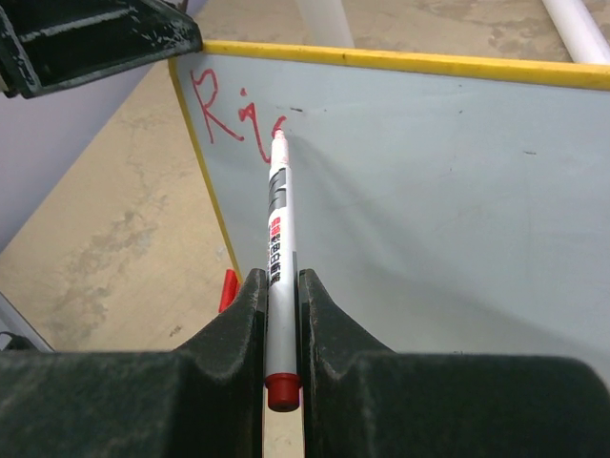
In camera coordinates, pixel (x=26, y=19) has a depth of 0.173 m.
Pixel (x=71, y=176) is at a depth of 0.583 m.
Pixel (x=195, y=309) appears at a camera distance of 0.392 m.
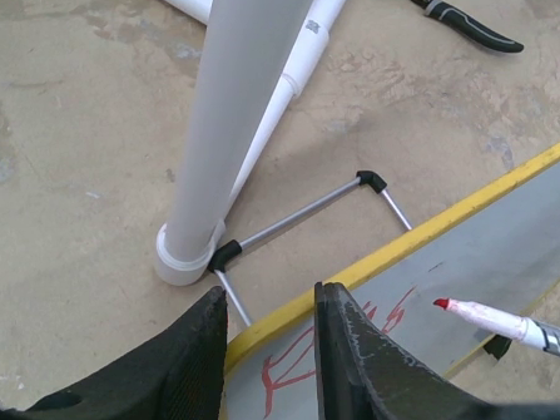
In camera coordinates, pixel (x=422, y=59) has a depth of 0.492 m.
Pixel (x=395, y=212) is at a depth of 0.419 m.
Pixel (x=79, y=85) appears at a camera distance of 0.384 m.
